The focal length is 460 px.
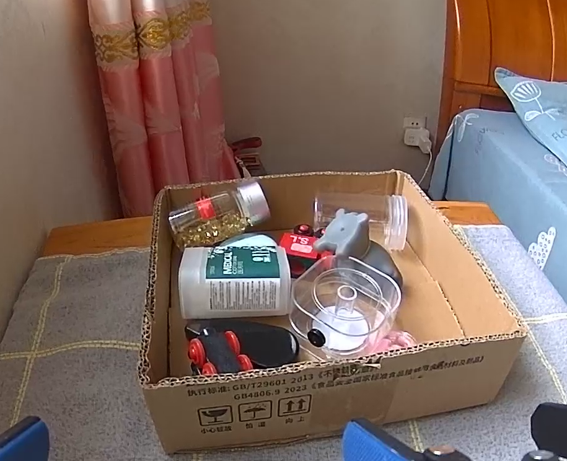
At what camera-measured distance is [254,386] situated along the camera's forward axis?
24.5 centimetres

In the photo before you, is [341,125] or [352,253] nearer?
[352,253]

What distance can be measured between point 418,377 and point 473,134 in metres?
1.097

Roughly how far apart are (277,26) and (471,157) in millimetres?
669

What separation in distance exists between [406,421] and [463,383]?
0.170 ft

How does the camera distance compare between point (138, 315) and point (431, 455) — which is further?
point (138, 315)

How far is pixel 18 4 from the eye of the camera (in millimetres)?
441

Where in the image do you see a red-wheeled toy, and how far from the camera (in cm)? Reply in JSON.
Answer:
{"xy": [220, 352], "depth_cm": 31.4}

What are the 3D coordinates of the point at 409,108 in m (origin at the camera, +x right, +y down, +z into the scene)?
(0.437, -0.422, 1.502)

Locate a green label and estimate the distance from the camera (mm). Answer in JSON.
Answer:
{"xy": [232, 280], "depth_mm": 334}

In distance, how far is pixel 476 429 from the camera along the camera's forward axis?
29.9cm

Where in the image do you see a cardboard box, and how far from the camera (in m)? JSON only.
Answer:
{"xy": [331, 398], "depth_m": 0.266}

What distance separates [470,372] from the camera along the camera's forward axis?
0.283 metres

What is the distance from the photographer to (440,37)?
1.369 m

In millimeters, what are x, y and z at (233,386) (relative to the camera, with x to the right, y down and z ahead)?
(-27, 86, 243)

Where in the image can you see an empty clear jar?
(382,218)

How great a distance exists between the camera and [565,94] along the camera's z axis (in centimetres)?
118.9

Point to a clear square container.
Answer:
(344, 308)

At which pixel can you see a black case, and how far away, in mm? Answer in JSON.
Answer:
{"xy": [266, 342], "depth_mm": 327}

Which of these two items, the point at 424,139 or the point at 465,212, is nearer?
the point at 465,212

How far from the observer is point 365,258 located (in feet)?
1.213

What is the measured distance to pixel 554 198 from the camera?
0.868m

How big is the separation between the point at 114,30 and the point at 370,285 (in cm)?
54.6
